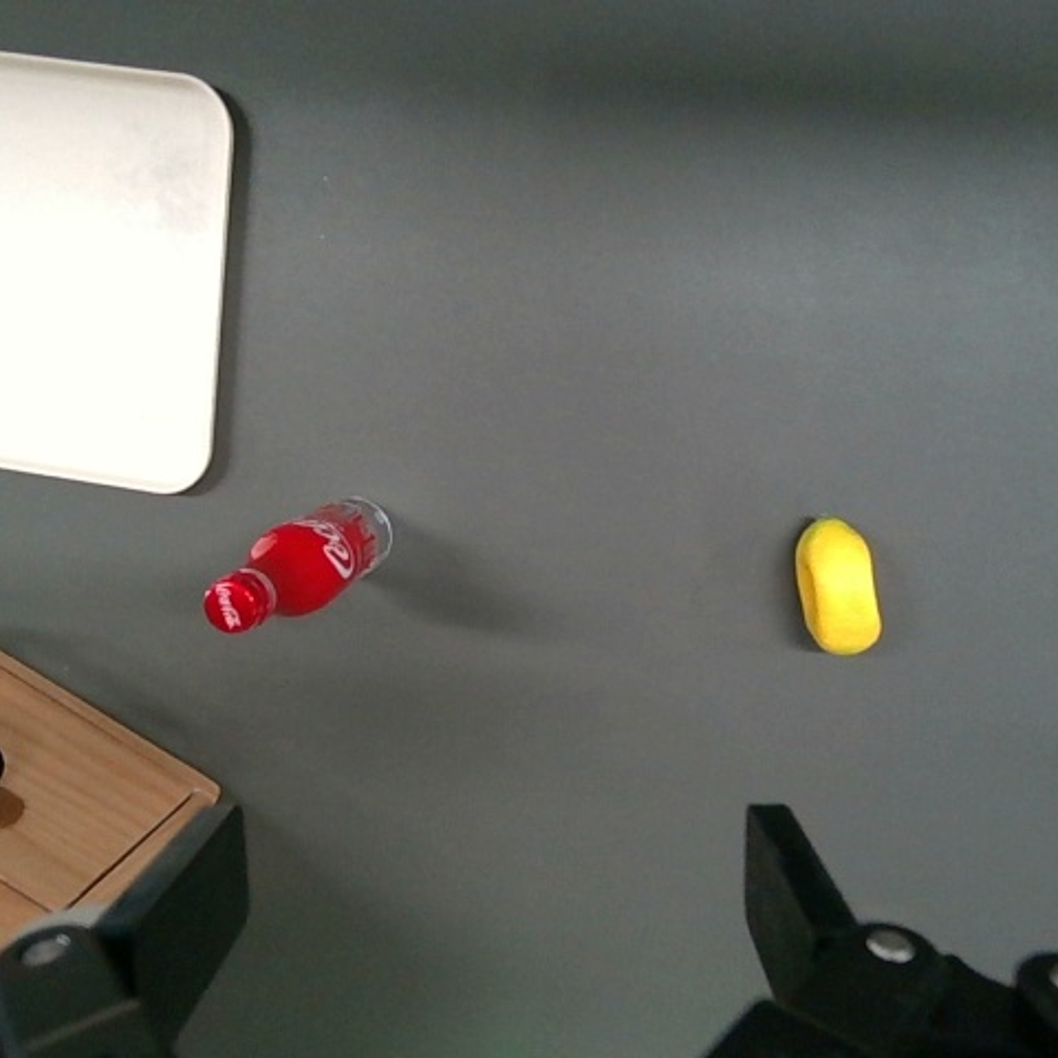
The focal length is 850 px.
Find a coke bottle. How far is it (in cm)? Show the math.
Location: (305, 560)
Opposite edges: (279, 525), (316, 610)
Size in the image = √((316 − 279)² + (610 − 525)²) = 93 px
Physical size ≈ 5.0 cm
Distance = focal length × physical size / size in the image = 850 × 5.0 / 93 = 45.7 cm
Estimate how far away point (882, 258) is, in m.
0.516
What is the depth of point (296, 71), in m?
0.525
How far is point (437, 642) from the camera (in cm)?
58.2
